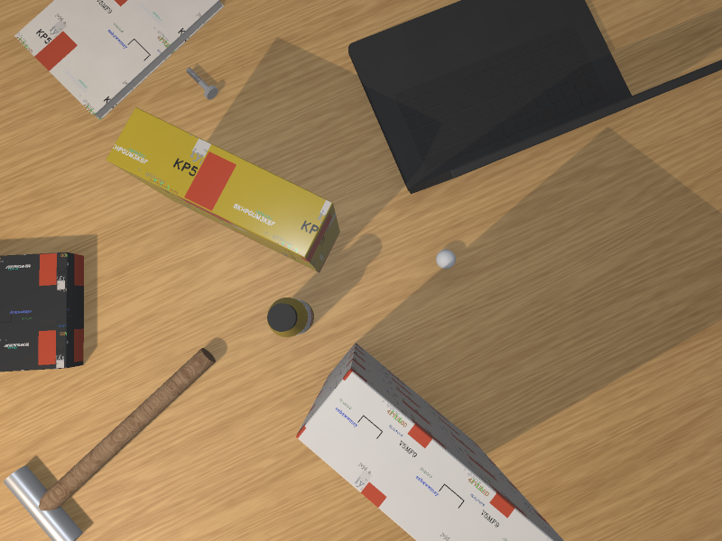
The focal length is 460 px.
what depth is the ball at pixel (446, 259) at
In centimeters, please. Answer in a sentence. Its depth is about 57.6 centimeters.
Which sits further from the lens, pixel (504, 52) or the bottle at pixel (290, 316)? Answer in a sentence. I think pixel (504, 52).
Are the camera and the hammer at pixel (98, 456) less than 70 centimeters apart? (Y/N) Y.
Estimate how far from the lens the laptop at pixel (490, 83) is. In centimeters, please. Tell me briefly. Somewhere near 61.2 centimeters.
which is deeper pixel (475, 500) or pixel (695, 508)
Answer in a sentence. Pixel (695, 508) is more distant.
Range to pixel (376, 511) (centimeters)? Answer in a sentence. It's roughly 57.1 centimeters from the lens.
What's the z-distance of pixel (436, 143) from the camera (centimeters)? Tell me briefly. About 60.4 centimeters.
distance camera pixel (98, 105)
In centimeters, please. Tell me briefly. 60.5 centimeters.
